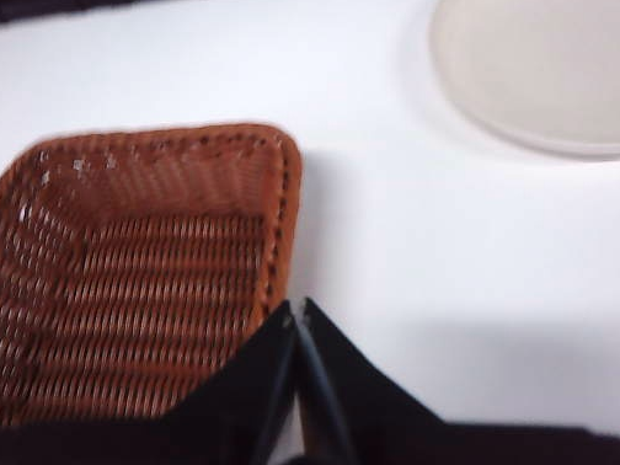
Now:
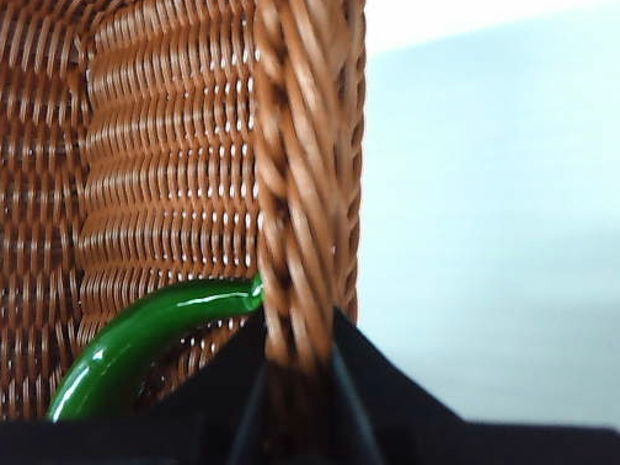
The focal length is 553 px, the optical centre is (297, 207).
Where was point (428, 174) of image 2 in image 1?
hidden
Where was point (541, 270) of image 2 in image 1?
hidden
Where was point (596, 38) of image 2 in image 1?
[323, 53]
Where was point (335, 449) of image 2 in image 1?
on the gripper
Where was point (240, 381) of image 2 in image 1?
on the gripper
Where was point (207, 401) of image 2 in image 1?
on the gripper
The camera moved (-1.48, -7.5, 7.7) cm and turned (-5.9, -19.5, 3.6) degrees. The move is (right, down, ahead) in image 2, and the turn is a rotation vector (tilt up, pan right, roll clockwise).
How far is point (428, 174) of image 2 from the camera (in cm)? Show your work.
In image 1: hidden, so can't triangulate
Depth ≈ 34.1 cm
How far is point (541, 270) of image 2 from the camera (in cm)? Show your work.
In image 1: hidden, so can't triangulate
Depth ≈ 28.1 cm
